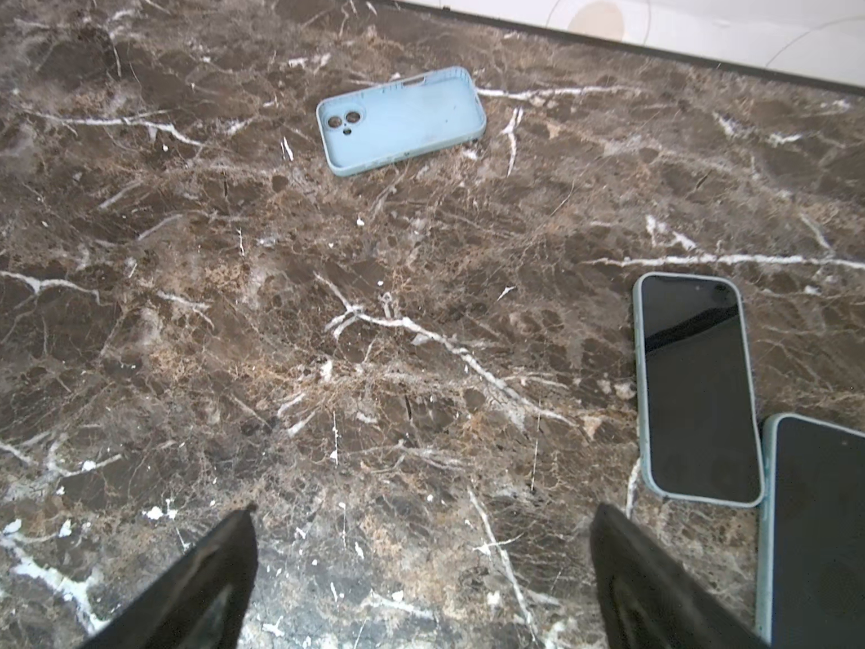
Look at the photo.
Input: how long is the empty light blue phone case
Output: 15.2 centimetres
